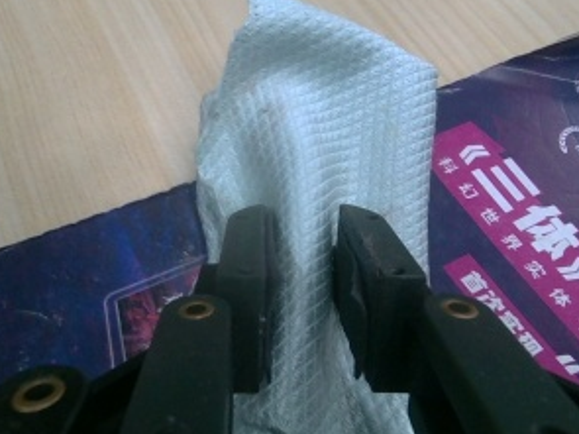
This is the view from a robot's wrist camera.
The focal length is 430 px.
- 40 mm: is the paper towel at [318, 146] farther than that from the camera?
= yes
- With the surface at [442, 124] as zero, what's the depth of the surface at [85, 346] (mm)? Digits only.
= -47
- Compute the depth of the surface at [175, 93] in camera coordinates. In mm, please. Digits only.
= 145
